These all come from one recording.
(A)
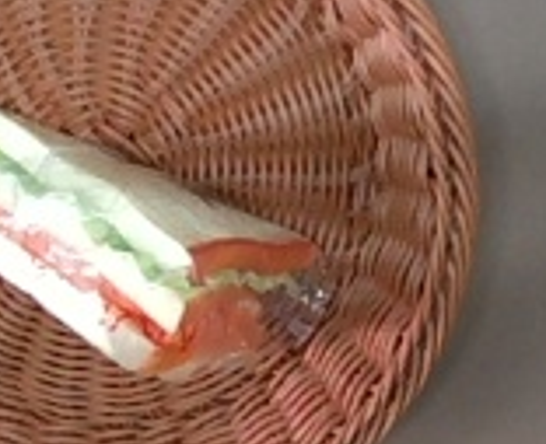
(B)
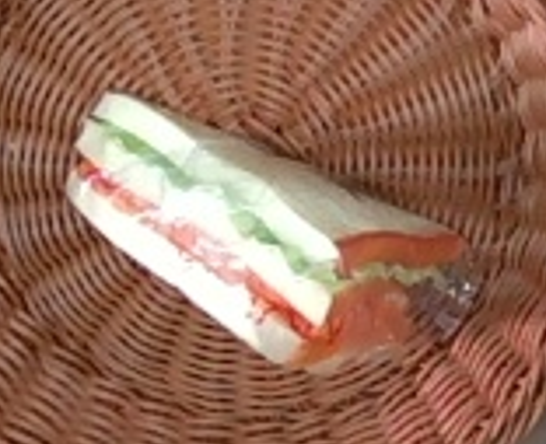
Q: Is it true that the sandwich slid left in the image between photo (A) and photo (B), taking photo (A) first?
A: no
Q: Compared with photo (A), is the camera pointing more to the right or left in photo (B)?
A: left
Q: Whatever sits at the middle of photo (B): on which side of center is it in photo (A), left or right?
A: left
